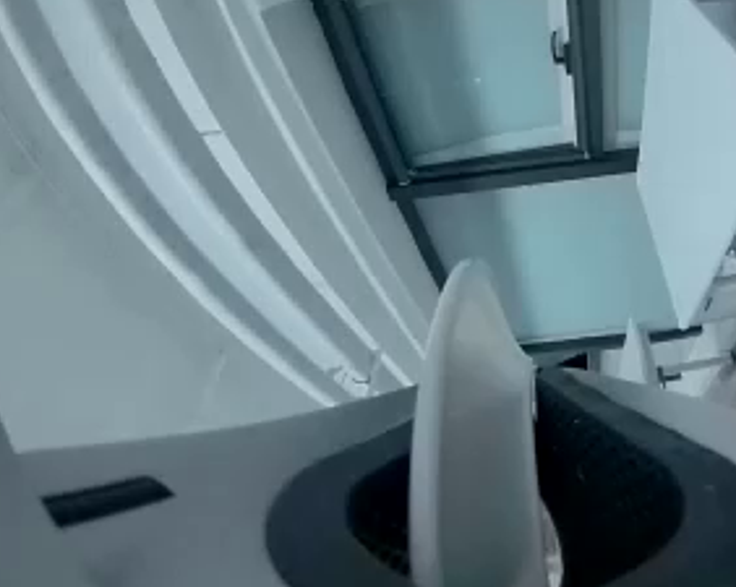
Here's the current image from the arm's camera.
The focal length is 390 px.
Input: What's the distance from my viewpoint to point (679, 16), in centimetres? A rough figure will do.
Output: roughly 48 centimetres
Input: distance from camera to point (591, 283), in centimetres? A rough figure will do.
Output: roughly 204 centimetres
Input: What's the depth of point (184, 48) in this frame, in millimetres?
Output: roughly 1025 millimetres
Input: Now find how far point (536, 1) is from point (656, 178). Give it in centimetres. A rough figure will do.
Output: roughly 70 centimetres
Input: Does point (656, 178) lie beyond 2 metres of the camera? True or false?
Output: false
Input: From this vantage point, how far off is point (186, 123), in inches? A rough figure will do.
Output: roughly 42 inches
